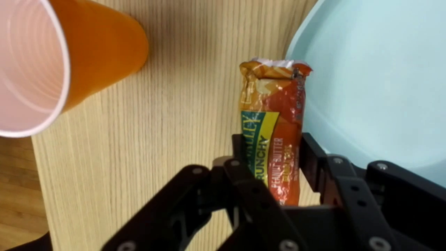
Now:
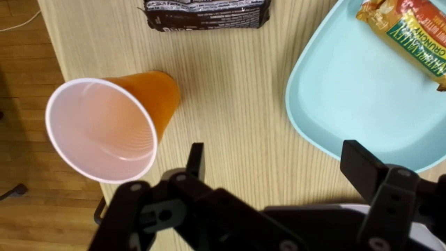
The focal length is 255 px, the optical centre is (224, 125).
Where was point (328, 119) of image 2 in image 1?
[335, 112]
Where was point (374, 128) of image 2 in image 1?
[393, 133]
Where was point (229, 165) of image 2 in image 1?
[198, 155]
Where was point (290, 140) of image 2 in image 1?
hidden
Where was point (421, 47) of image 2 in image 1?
out of view
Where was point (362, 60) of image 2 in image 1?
[393, 37]
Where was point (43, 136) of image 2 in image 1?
hidden
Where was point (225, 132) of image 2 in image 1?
[199, 110]
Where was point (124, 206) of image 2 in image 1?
on the gripper
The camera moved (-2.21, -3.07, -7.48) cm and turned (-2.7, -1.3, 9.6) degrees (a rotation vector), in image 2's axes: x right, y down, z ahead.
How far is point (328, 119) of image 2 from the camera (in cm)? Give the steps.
Match in image 1: (335, 112)
Lens distortion: small
Corrected for the turn = (335, 112) rotated by (2.7, 1.3, -9.6) degrees = (338, 81)
Shift in y = 81 - 119 = -38 px
Pixels from centre = 81 - 125 = -44 px
Depth = (focal length · move down - pixels from centre · move ahead) / shift = (255 · (-3.07) - (-44) · (-7.48)) / (-38) = (-782.85 - 329.12) / (-38) = -1111.97 / (-38) = 29.3 cm
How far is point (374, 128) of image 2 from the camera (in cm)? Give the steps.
Match in image 1: (393, 133)
Lens distortion: small
Corrected for the turn = (393, 133) rotated by (2.7, 1.3, -9.6) degrees = (400, 92)
Shift in y = 92 - 128 = -36 px
Pixels from centre = 92 - 125 = -33 px
Depth = (focal length · move down - pixels from centre · move ahead) / shift = (255 · (-3.07) - (-33) · (-7.48)) / (-36) = (-782.85 - 246.84) / (-36) = -1029.69 / (-36) = 28.6 cm
